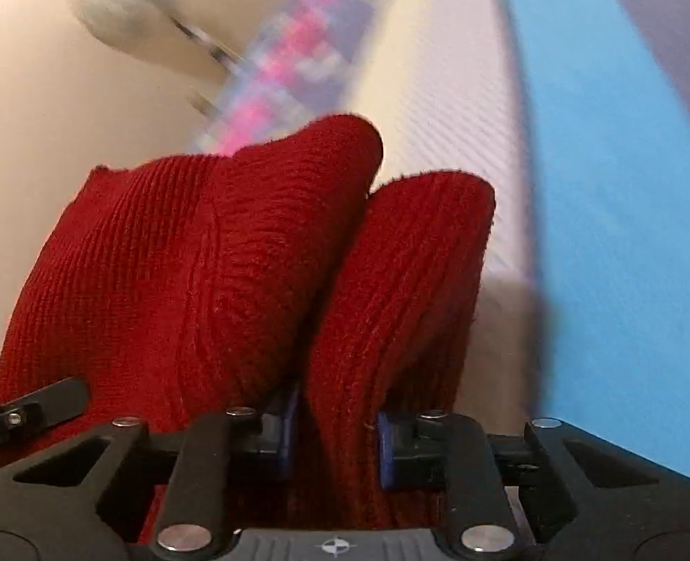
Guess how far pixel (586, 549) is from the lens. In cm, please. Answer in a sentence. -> Seen from the camera, pixel (586, 549) lies at a depth of 5.2 cm.
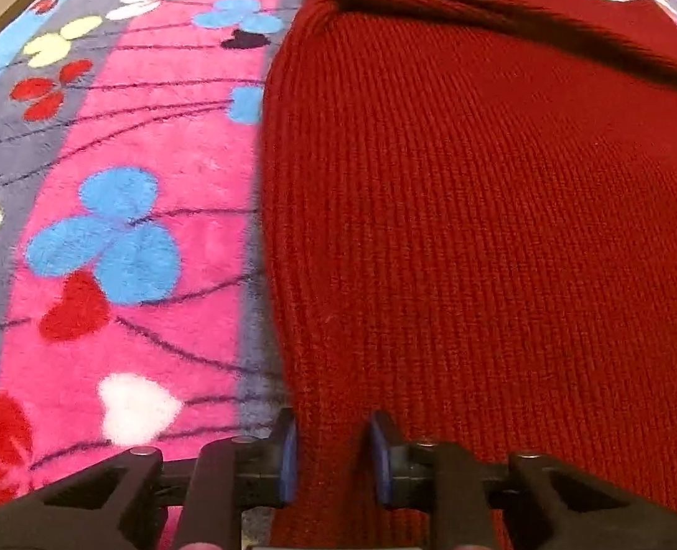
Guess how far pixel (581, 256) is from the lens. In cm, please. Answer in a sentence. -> Seen from the camera, pixel (581, 256) lies at a depth of 20.9 cm.
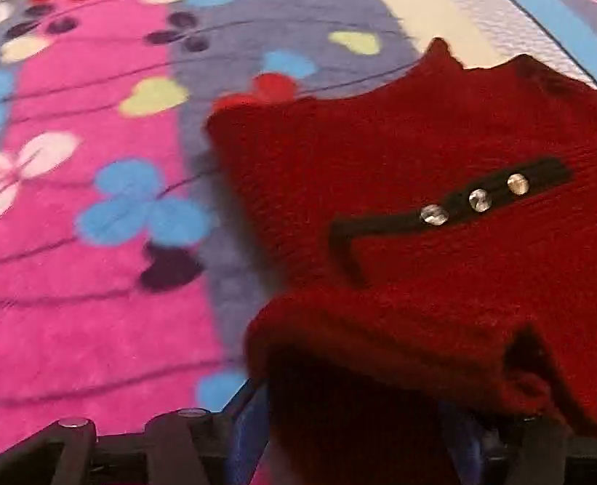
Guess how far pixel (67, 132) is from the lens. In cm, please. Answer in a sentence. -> Seen from the camera, pixel (67, 132) lies at a depth of 30.3 cm.
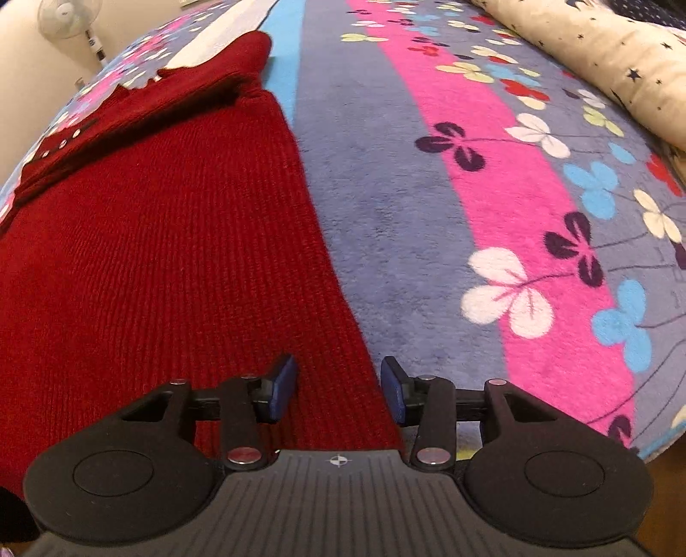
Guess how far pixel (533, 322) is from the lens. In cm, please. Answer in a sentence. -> Seen from the camera, pixel (533, 322) lies at a depth of 16.8 cm.
